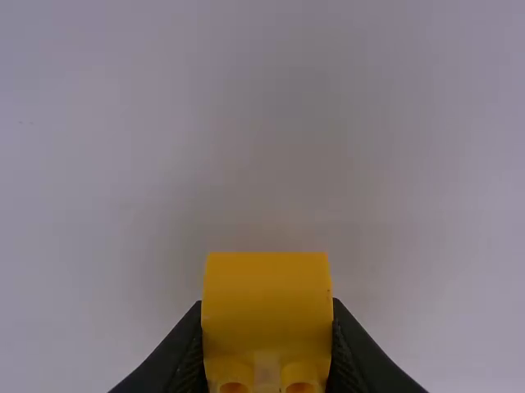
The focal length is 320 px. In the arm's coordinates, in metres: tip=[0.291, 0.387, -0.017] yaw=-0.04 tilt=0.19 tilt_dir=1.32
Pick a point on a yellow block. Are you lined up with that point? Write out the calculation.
Yellow block: at (266, 298)
Spot straight below the gripper: (265, 318)
Offset right in the image ≈ 0.000 m
Offset up in the image ≈ 0.015 m
Image right, in the arm's axes = (cos(yaw), sin(yaw)) = (cos(-0.04), sin(-0.04)) = (0.999, -0.040)
Image up, in the arm's axes = (-sin(yaw), cos(yaw)) = (0.040, 0.999)
Move = offset right × image right + offset up × image up = 0.000 × (0.999, -0.040) + 0.015 × (0.040, 0.999) = (0.001, 0.015) m
New position = tip + move = (0.291, 0.387) + (0.001, 0.015) = (0.292, 0.402) m
Length of the move = √(0.001² + 0.015²) = 0.015 m
Lined up (within 0.02 m)? 0.015 < 0.02, so yes
